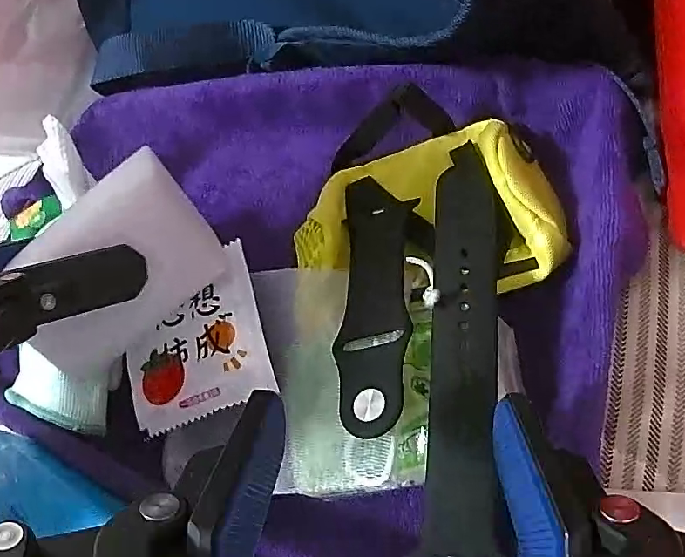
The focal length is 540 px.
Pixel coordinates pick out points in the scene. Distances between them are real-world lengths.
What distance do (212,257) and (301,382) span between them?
58mm

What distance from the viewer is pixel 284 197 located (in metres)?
0.259

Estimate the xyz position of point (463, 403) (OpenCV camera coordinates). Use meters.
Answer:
(0.035, 0.037, 0.152)

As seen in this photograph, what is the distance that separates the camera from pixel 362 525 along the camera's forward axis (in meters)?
0.160

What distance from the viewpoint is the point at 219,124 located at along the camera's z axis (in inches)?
11.50

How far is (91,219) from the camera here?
0.566 ft

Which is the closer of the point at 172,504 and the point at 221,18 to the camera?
the point at 172,504

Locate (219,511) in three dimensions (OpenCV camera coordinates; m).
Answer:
(-0.020, 0.037, 0.079)

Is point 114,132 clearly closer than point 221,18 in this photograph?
No

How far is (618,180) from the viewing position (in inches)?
6.56

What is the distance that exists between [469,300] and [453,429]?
0.041 m

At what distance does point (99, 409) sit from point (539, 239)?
0.640ft

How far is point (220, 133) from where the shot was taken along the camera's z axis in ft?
0.966

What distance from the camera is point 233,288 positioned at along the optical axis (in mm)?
200

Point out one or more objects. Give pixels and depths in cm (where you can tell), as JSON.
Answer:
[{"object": "clear green packet", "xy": [315, 438]}, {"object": "persimmon-print sachet", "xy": [196, 356], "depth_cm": 19.7}, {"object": "blue packet", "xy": [48, 504], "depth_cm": 15.6}, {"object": "yellow pouch", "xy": [501, 181], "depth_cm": 18.1}]

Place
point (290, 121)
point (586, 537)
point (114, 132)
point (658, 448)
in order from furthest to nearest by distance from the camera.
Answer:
point (114, 132) → point (290, 121) → point (658, 448) → point (586, 537)

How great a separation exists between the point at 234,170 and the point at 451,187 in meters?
0.141

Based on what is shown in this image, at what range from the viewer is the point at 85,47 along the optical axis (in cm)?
37.5
